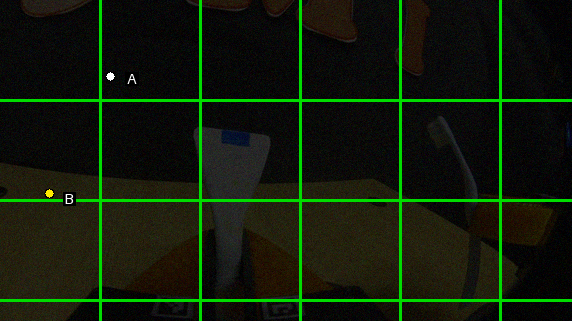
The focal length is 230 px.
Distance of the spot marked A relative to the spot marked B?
27.7cm

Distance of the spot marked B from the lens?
24.3cm

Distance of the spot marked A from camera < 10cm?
no

